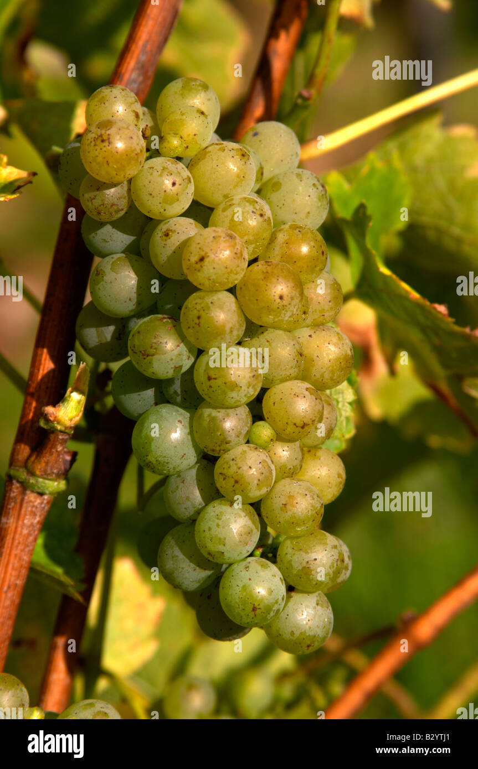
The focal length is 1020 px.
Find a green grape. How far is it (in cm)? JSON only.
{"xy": [252, 592], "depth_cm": 21.2}
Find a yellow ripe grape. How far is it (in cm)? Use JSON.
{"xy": [221, 172], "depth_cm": 21.8}
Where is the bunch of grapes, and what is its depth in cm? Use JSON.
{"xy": [221, 351], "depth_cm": 21.3}
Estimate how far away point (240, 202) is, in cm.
21.6
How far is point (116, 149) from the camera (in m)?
0.209
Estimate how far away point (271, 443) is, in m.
0.222
